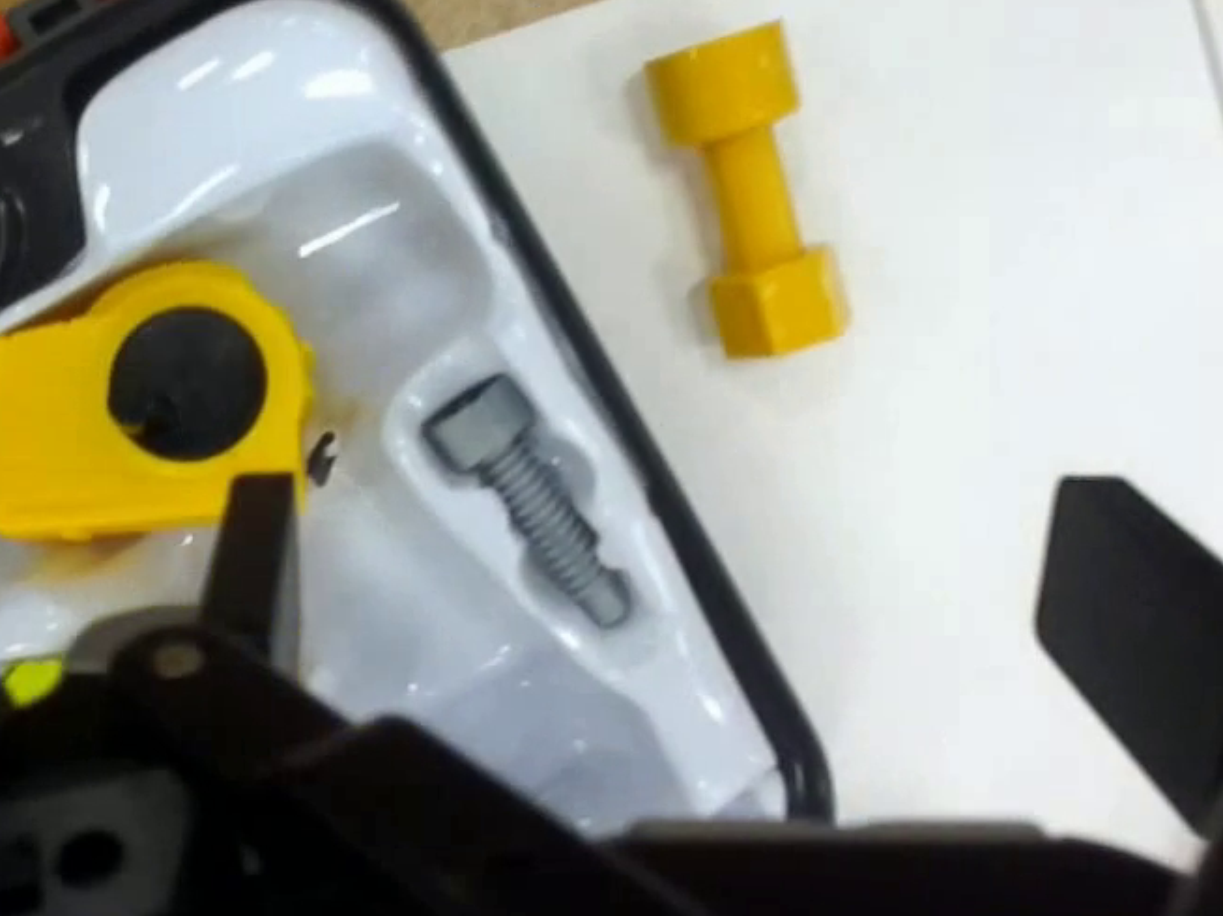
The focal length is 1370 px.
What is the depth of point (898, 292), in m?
0.309
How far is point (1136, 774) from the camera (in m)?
0.323
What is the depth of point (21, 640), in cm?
25.8
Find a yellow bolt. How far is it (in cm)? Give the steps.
Position in the image: (724, 83)
Endpoints: (710, 41), (798, 349)
Span in pixels = sqrt((798 - 710)^2 + (349 - 41)^2) = 320 px
Actual span ≈ 6.6 cm
Distance = focal length * actual span / span in pixels = 1370 * 6.6 / 320 = 28.3 cm
